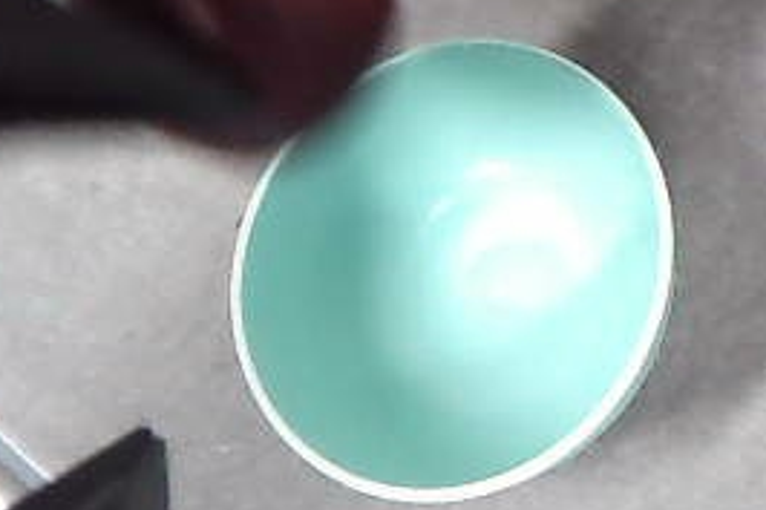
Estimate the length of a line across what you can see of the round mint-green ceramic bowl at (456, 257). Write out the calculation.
True size ≈ 12.0 cm
Edge pixels: (283, 433), (633, 119)
Size in pixels = √((633 - 283)² + (433 - 119)²) = 470 px
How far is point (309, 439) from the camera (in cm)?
33.1
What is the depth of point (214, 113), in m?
0.23
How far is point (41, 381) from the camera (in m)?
0.42
